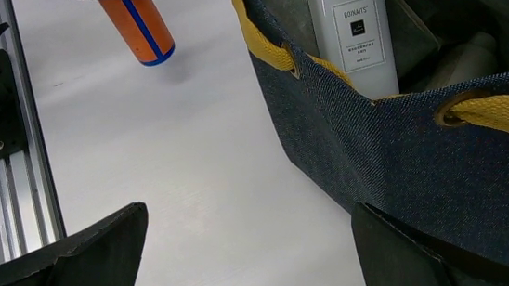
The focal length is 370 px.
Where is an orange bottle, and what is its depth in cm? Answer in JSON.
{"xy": [137, 26], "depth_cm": 42.3}
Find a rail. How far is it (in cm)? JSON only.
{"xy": [8, 179], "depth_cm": 51.6}
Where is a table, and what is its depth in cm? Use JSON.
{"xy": [211, 216], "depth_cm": 47.4}
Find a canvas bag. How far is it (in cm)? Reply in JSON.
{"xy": [398, 170], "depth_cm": 22.7}
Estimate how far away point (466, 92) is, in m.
0.17
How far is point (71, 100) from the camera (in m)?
0.56
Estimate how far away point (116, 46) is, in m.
0.59
